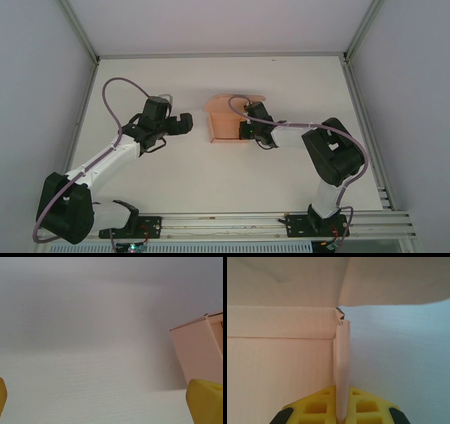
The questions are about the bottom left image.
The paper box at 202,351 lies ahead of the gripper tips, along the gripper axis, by 0.07 m.
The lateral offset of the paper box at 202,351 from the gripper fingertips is 0.10 m to the right.
